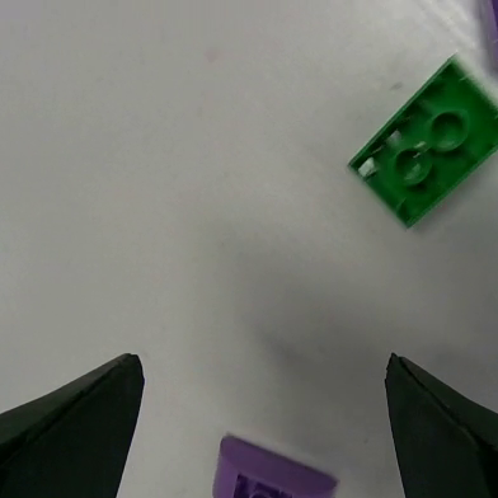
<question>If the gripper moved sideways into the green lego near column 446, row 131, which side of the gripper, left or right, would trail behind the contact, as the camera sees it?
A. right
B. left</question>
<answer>B</answer>
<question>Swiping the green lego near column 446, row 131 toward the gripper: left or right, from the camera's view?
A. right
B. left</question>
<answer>B</answer>
